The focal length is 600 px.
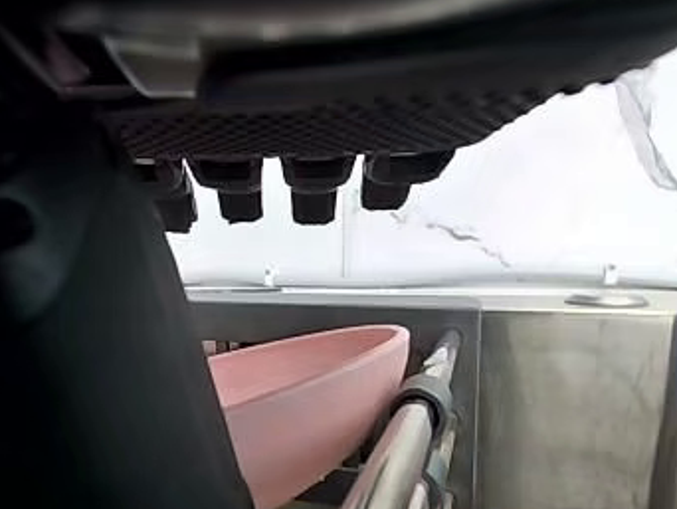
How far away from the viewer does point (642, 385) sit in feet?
0.71

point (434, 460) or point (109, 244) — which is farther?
point (434, 460)

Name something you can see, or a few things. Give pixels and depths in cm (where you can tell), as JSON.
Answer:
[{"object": "rack bar", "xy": [408, 458], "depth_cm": 9.4}, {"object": "pink plate", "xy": [329, 399]}]

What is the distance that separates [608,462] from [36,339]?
0.751 feet

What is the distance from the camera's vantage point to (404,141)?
77mm

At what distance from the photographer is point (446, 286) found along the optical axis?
363mm

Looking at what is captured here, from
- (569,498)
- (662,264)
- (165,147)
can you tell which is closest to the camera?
(165,147)

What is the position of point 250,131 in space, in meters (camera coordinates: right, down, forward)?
(-0.010, -0.014, 0.071)

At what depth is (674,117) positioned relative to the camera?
1.092 feet

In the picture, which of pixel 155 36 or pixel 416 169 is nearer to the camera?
pixel 155 36

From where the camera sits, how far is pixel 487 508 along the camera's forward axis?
0.784 feet

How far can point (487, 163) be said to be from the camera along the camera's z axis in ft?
1.17

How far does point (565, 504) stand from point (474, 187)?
0.611 feet

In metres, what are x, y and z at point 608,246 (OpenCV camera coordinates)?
(0.147, -0.003, 0.340)

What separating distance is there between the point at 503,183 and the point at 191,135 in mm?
307

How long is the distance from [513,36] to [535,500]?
221 mm

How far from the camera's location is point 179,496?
0.170ft

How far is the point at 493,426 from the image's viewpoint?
23.4 cm
